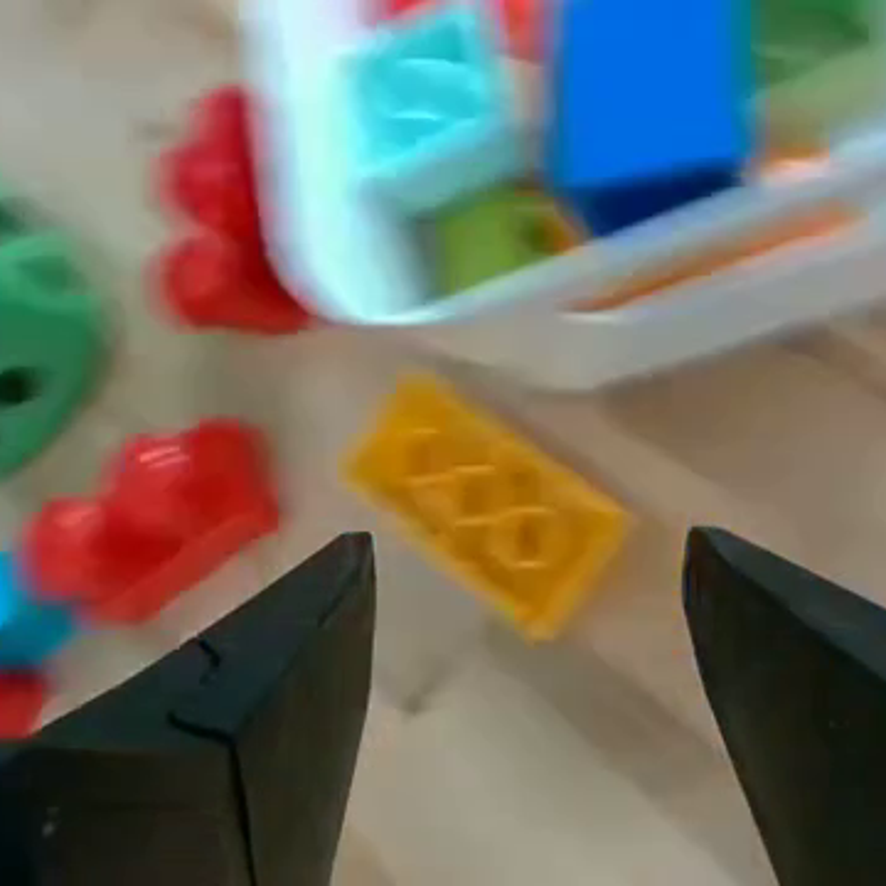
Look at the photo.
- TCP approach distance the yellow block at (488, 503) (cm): 6.5
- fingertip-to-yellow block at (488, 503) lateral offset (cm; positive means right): -0.7
